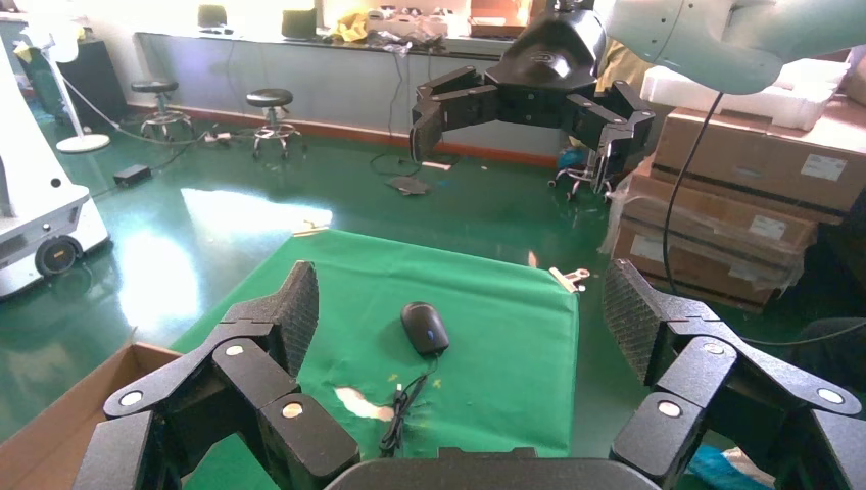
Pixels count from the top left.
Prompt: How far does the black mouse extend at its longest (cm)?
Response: 9.2 centimeters

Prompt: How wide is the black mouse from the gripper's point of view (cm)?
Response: 5.7 centimeters

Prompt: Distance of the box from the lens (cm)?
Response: 51.2 centimeters

